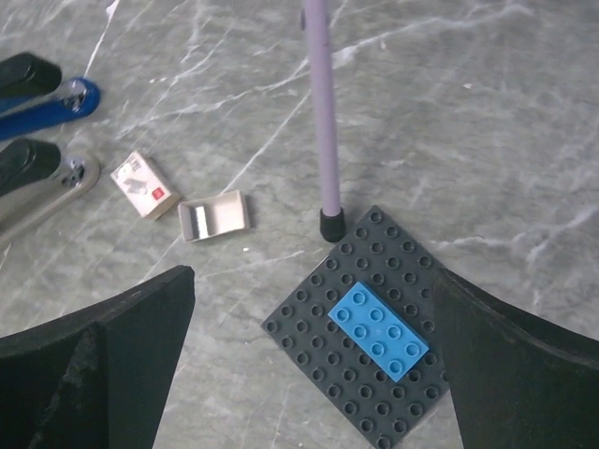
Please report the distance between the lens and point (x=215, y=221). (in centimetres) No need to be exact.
34 cm

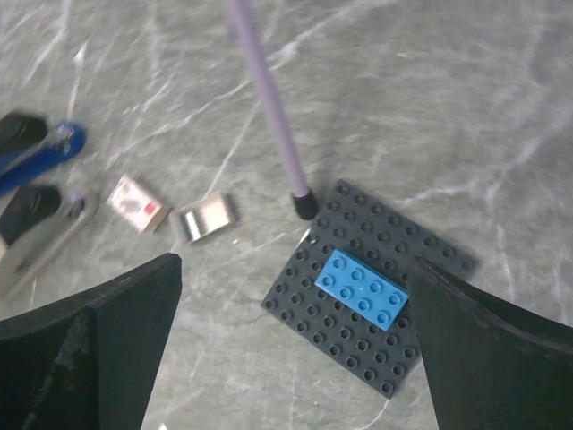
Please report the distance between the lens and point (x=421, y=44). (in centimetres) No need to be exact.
33 cm

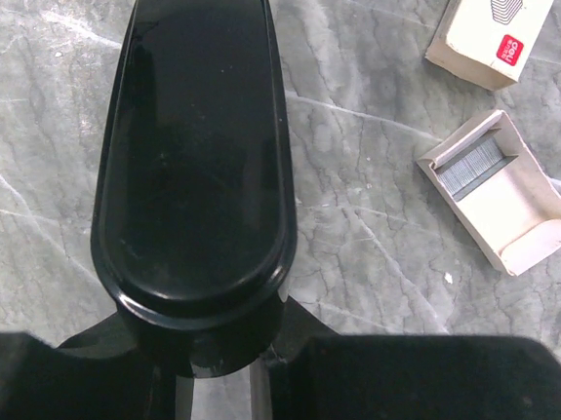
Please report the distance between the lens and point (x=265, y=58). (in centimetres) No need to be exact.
7 cm

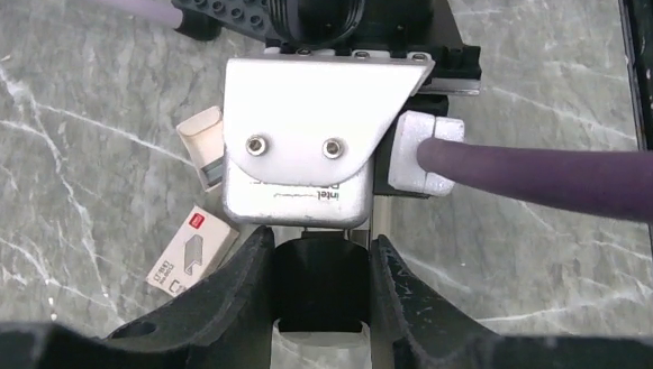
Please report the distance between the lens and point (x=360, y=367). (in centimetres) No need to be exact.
4 cm

